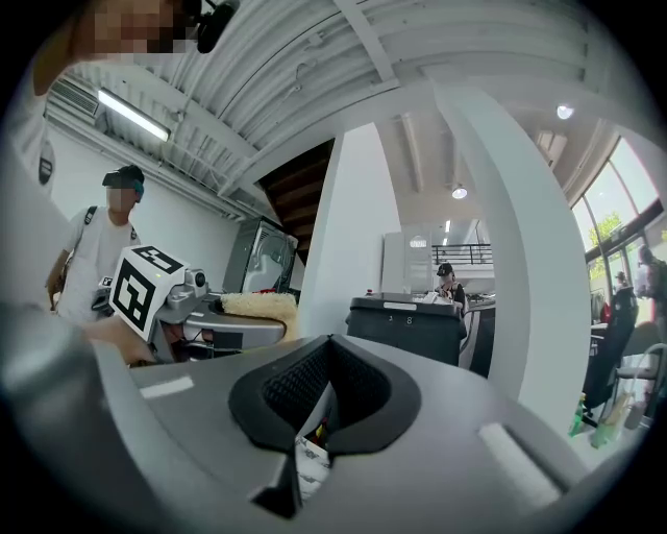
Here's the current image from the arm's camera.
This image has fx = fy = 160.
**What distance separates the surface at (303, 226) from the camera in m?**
2.55 m.

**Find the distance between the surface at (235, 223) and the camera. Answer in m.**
3.29 m.

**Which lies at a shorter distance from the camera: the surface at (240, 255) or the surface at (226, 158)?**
The surface at (240, 255).

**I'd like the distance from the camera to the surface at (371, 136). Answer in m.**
1.87 m.

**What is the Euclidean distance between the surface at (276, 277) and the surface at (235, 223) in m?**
2.54 m.

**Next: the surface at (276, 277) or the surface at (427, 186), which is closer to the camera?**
The surface at (276, 277).

